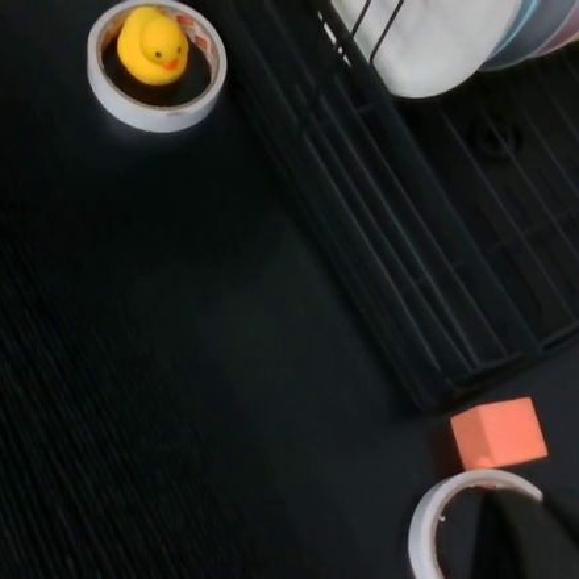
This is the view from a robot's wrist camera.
If an object sitting exactly at the photo's centre swapped places with the tape roll, which way would the tape roll move, left or right? Left.
Would someone who claims the tape roll lies right of the image centre be mistaken? No.
